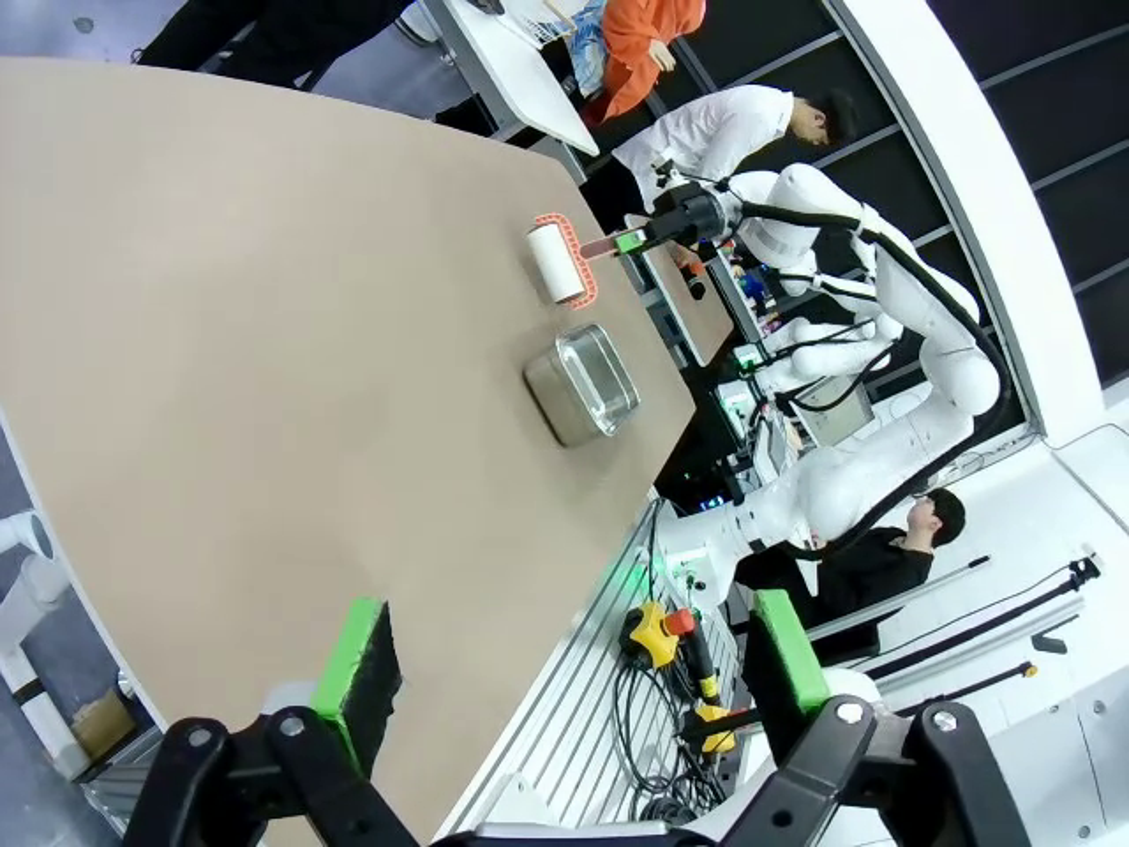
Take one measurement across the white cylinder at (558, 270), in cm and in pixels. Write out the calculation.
Real span ≈ 10.7 cm
Edges: (540, 226), (571, 299)
Span in the image = √((571 - 540)² + (299 - 226)²) = 79 px
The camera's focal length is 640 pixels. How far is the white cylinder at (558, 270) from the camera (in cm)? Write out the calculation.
Distance = focal length × real span / span in the image = 640 × 10.7 / 79 = 86.7 cm
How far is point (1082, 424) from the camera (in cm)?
395.6
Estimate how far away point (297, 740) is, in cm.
9.2
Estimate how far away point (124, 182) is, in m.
0.336
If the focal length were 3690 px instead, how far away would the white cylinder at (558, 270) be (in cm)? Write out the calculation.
Distance = focal length × real span / span in the image = 3690 × 10.7 / 79 = 499.8 cm
